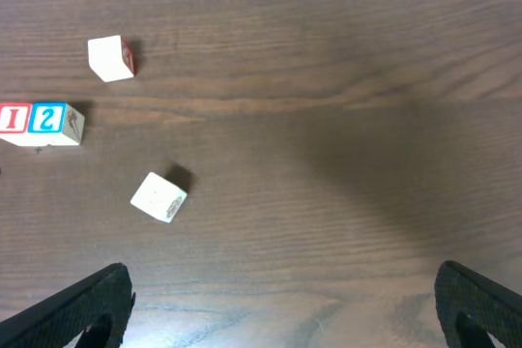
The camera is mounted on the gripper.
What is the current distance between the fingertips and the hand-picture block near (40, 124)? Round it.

11 inches from the fingertips.

